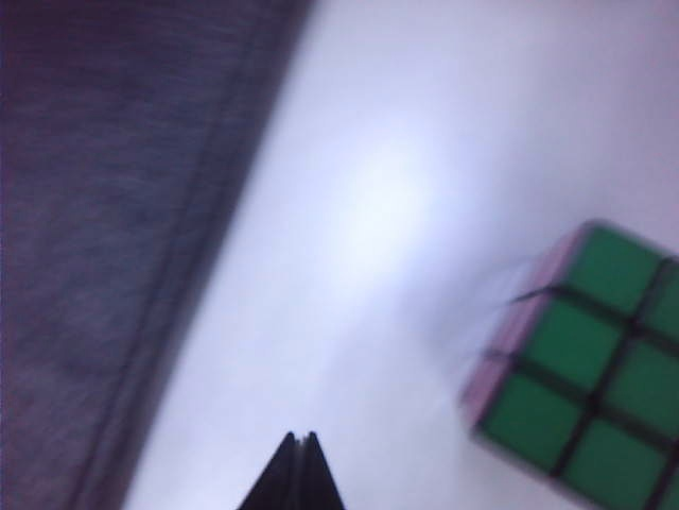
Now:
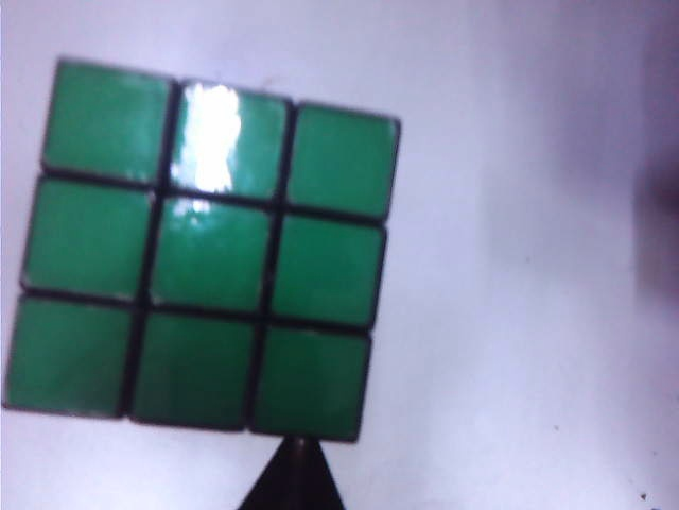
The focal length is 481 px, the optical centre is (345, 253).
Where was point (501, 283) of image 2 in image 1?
out of view
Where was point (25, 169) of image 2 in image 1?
[556, 238]
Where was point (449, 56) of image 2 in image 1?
out of view
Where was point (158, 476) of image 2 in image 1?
out of view
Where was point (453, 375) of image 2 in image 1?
out of view
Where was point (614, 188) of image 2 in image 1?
out of view
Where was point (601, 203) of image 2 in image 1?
out of view
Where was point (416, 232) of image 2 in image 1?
out of view
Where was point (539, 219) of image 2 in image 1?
out of view
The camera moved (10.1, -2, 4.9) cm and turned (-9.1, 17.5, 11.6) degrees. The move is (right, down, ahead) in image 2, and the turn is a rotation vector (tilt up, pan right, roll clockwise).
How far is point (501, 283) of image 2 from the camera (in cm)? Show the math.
Match in image 1: out of view, so can't triangulate
Estimated depth ≈ 14.9 cm
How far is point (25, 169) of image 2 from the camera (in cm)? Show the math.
Match in image 1: (556, 238)
Lens distortion: small
Without the rotation = (556, 238) rotated by (9.1, -17.5, -11.6) degrees = (386, 139)
Shift in x = 386 - 25 = 361 px
Pixels from centre = 386 - 345 = 41 px
Depth = (focal length · move right - pixels from centre · move ahead) / shift = (481 · 10.1 - 41 · 4.9) / 361 = (4858.1 - 200.9) / 361 = 4657.2 / 361 = 12.9 cm
